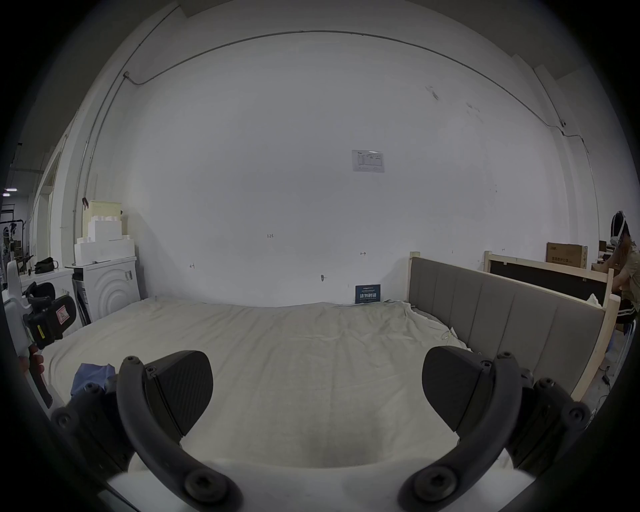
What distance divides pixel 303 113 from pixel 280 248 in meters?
1.01

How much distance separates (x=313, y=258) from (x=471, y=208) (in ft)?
4.46

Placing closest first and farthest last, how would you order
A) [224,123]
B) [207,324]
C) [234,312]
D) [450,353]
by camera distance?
[450,353] → [207,324] → [234,312] → [224,123]

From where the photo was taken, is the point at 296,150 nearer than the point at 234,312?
No

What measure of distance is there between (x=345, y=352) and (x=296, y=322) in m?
0.36

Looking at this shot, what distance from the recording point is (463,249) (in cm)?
123.8

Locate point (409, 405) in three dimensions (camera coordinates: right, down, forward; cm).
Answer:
(23.8, 39.8, 36.5)

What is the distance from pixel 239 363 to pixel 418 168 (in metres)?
1.57

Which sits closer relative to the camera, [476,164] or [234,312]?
[234,312]

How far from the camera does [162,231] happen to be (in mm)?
1193

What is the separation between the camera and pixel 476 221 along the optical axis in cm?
121.5

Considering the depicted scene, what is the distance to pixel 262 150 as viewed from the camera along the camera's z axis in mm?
1151

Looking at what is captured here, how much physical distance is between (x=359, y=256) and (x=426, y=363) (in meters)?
1.17

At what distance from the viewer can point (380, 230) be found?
1.22m

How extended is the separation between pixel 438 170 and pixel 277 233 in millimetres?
1294

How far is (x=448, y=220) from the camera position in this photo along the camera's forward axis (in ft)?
3.98

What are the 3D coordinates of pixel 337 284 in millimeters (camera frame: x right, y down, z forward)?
(117, 189, 1248)

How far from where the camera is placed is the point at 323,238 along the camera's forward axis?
1218 millimetres

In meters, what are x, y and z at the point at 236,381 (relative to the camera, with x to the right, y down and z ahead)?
(-0.264, 0.395, 0.477)

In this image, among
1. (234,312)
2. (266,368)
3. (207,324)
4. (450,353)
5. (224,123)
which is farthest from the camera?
(224,123)

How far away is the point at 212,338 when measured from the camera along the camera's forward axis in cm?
71.6

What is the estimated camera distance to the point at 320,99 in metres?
1.11

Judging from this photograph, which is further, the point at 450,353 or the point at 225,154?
the point at 225,154
